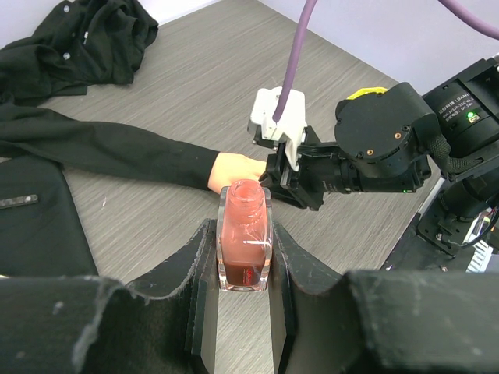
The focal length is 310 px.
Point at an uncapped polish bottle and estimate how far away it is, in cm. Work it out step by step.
Pixel: (245, 226)
Opposite edges: (216, 235), (272, 235)
Apparent size = 272 − 216 = 56 px
Real size ≈ 2.0 cm
Depth = focal length × real size / apparent size = 310 × 2.0 / 56 = 11.1 cm
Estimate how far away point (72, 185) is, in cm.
47.2
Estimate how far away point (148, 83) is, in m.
0.614
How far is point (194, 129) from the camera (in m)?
0.564
